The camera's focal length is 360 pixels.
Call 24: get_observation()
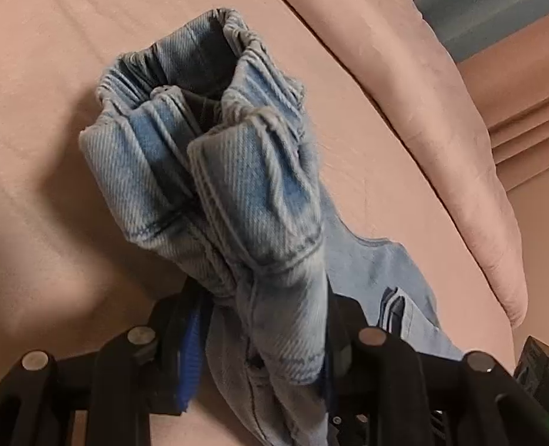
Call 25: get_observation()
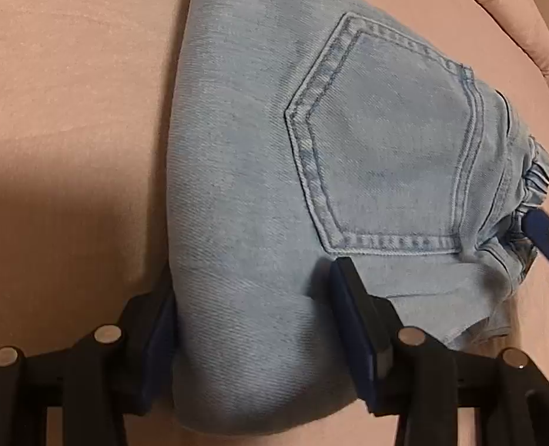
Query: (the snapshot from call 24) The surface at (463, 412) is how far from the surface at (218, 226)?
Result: About 69 mm
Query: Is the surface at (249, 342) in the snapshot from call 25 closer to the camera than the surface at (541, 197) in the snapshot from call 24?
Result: Yep
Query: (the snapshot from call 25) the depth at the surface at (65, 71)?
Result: About 108 mm
